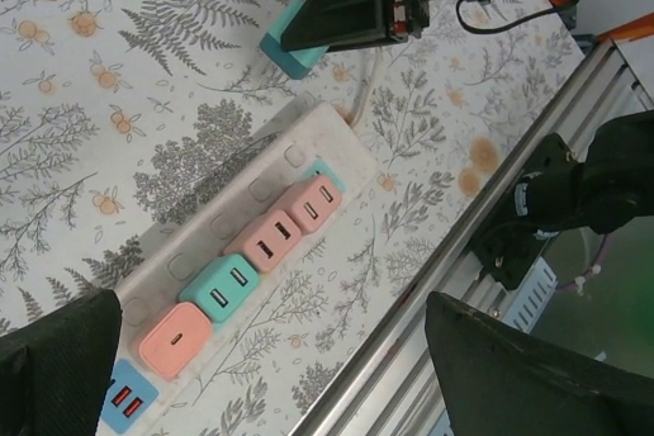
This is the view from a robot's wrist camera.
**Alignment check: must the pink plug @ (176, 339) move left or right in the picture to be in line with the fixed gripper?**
Right.

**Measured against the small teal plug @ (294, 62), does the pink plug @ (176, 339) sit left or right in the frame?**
Left.

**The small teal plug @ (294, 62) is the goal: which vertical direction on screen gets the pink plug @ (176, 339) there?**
Up.

